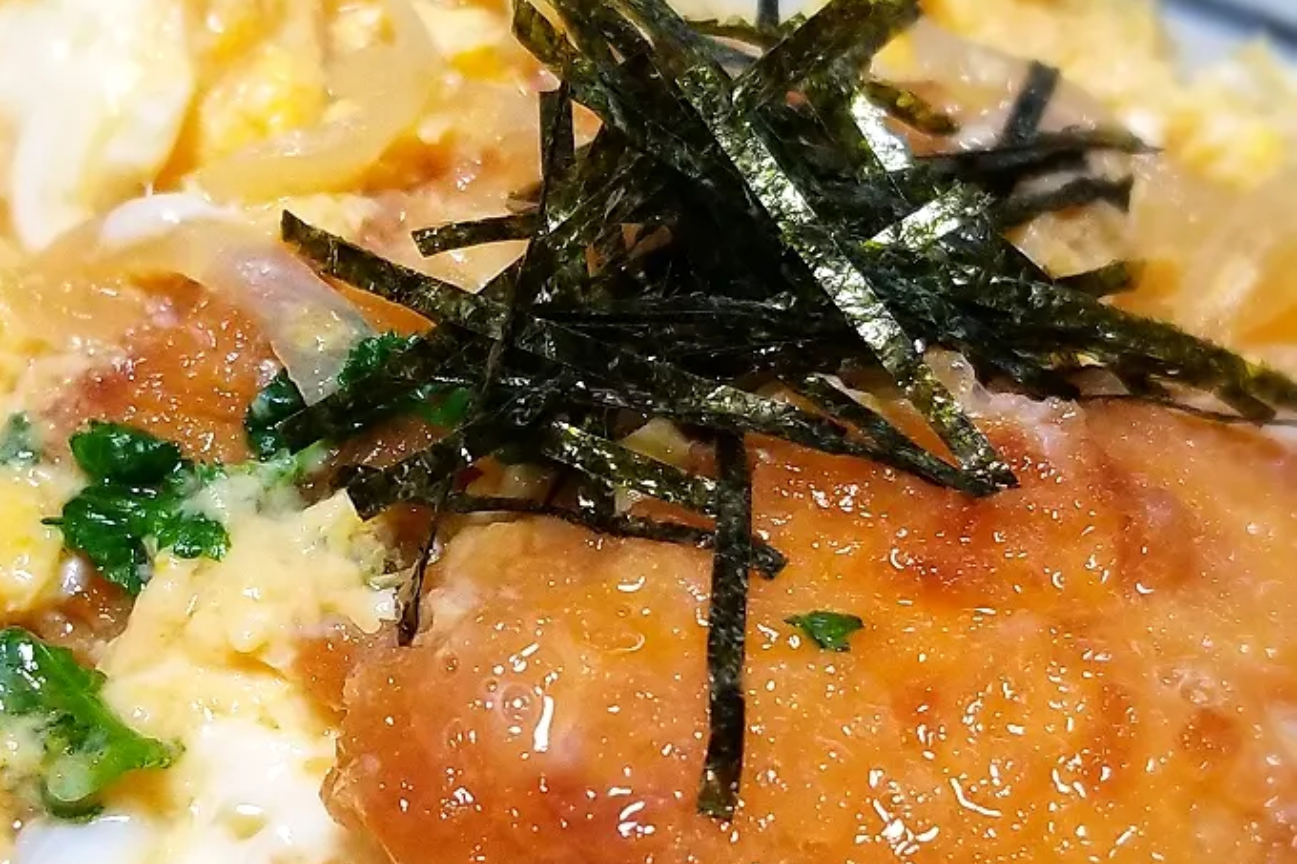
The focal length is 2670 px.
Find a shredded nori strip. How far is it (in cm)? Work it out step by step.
Location: (725, 636)
Edges: (721, 821), (733, 437)
Size in pixels = sqrt((733 - 721)^2 + (821 - 437)^2) = 384 px
Physical size: about 3.3 cm
Depth = focal length * physical size / size in pixels = 2670 * 3.3 / 384 = 22.9 cm
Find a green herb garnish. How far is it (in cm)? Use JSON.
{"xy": [44, 712], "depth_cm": 25.3}
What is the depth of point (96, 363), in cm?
27.3
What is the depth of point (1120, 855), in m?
0.229
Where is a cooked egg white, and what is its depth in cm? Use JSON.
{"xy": [81, 90], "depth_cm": 28.9}
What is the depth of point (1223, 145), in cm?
30.4
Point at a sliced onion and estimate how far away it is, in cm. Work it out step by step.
Location: (346, 123)
Edges: (224, 201), (435, 46)
Size in pixels = sqrt((435 - 224)^2 + (201 - 46)^2) = 262 px
Physical size: about 2.8 cm
Depth = focal length * physical size / size in pixels = 2670 * 2.8 / 262 = 28.5 cm
